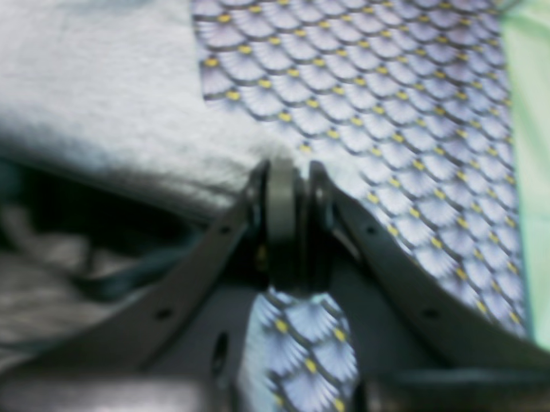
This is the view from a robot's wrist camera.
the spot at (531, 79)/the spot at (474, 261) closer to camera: the spot at (474, 261)
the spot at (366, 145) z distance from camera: 24.0 centimeters
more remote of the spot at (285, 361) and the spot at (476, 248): the spot at (476, 248)
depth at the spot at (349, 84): 24.9 centimeters
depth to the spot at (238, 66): 22.0 centimeters
